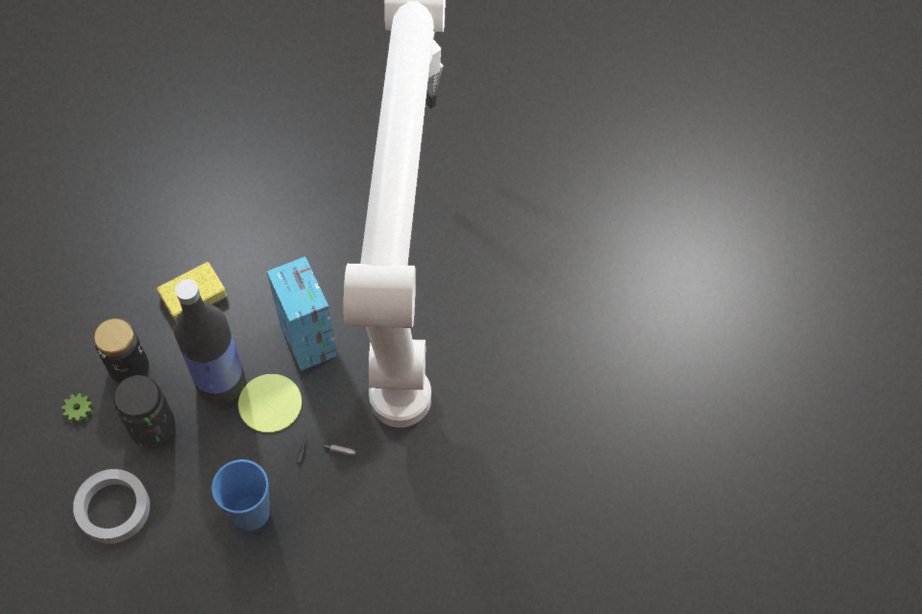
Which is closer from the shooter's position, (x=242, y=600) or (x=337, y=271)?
(x=242, y=600)

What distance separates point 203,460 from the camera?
6.695 ft

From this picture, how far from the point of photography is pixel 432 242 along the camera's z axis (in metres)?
2.213

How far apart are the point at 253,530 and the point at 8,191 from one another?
28.64 inches

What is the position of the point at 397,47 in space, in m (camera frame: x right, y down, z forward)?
(-0.082, -0.335, 1.767)

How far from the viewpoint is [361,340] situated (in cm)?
213.3

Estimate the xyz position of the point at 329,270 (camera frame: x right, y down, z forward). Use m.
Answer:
(-0.209, -0.059, 2.189)

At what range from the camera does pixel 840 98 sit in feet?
7.701

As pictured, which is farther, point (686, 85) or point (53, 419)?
point (686, 85)

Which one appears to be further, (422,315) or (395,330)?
(422,315)

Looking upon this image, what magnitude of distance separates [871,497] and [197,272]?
1079 mm

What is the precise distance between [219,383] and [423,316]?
339 millimetres

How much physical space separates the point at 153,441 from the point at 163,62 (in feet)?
2.346

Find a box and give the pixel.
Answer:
(303, 313)

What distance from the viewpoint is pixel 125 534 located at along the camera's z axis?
1.967 m

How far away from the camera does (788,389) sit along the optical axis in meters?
2.098

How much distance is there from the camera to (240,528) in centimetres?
199.2

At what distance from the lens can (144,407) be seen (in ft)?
6.404
